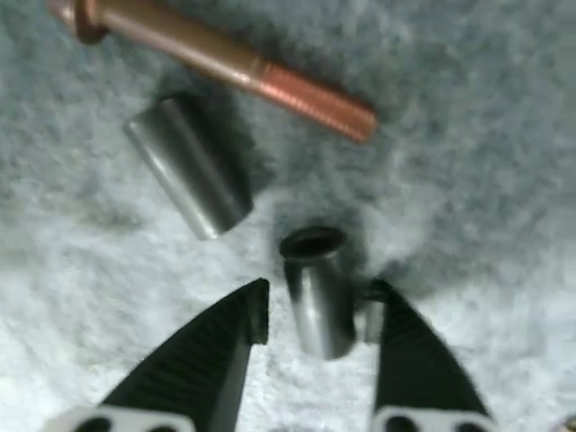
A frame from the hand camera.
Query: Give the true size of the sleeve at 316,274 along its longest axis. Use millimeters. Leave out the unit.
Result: 33
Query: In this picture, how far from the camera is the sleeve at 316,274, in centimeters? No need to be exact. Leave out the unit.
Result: 9
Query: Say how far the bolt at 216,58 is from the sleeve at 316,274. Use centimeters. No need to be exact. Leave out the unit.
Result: 5
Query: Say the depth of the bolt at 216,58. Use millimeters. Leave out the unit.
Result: 76
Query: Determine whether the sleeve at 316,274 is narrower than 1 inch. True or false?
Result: true
